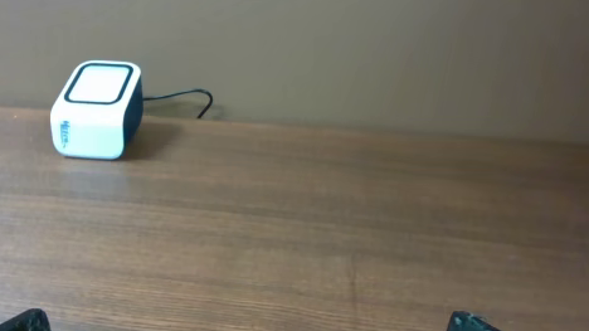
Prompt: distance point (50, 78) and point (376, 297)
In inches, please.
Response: 22.1 inches

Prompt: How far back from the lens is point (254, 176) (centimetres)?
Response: 47.3 centimetres

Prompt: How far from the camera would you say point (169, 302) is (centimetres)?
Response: 29.8 centimetres

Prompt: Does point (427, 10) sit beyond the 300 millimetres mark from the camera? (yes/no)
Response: yes

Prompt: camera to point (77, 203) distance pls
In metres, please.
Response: 0.393 metres

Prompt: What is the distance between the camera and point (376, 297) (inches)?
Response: 12.9 inches

